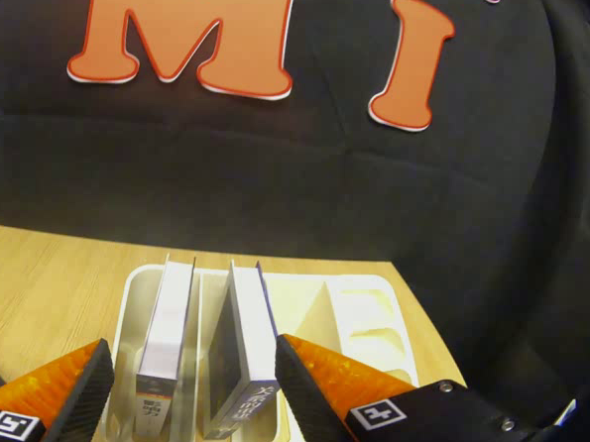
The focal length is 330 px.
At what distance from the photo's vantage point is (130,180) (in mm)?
526

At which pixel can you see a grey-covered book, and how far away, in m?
(243, 346), 0.238 m

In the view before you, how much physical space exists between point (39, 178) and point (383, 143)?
2.264 feet

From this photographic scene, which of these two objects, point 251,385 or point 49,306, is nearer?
point 251,385

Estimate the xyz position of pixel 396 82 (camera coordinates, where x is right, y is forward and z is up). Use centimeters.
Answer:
(21.1, 52.0, 27.5)

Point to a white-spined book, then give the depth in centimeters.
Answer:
(164, 336), 21.3 centimeters

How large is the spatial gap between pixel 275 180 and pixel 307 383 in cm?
51.7

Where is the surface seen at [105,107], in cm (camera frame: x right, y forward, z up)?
(-29.6, 42.0, 21.7)

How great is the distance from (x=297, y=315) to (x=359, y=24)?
0.535m

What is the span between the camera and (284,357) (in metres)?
0.138

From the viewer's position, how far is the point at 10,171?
1.419 feet

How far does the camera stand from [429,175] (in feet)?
2.227

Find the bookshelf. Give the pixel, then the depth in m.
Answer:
[357, 311], 0.395 m

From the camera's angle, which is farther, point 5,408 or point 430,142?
point 430,142

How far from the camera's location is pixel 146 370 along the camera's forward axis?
17.8cm

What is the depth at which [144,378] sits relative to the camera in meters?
0.177

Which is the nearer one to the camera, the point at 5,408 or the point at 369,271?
the point at 5,408

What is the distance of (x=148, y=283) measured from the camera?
35.3 centimetres

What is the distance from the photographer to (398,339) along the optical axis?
0.372m

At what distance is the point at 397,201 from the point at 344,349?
17.83 inches
